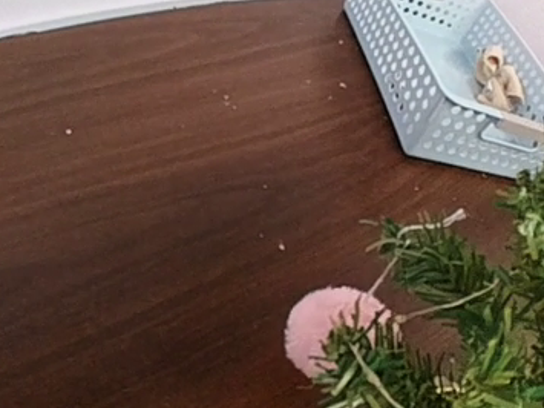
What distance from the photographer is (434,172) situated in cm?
47.9

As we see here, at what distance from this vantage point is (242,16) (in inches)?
21.34

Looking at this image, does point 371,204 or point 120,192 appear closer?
point 120,192

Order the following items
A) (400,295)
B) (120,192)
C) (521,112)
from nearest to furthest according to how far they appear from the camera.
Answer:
(120,192), (400,295), (521,112)

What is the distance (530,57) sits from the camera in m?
0.562

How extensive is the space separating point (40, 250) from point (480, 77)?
56.3cm

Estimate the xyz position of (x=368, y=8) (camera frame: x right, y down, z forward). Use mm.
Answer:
(113, -221, 555)

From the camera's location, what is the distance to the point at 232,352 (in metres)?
0.302

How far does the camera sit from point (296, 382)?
0.303 metres

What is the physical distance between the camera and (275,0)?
1.932 ft

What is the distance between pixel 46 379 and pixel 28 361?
0.015 m

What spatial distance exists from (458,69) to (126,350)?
1.810ft

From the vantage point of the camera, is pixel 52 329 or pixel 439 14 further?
pixel 439 14

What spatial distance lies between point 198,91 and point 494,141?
27.9cm

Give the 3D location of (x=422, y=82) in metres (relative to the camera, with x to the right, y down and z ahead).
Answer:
(0.137, -0.110, 0.447)

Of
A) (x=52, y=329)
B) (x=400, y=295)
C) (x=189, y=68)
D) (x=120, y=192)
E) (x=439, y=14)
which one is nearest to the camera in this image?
(x=52, y=329)

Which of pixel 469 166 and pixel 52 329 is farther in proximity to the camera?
pixel 469 166

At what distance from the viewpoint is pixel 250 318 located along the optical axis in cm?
32.0

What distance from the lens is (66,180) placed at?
33.6cm

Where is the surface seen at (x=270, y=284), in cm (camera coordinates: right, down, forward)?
(-0.1, 5.3, 34.0)

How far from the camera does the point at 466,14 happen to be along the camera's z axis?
26.04 inches

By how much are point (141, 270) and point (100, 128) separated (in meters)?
0.127

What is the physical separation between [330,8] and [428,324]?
1.396 feet
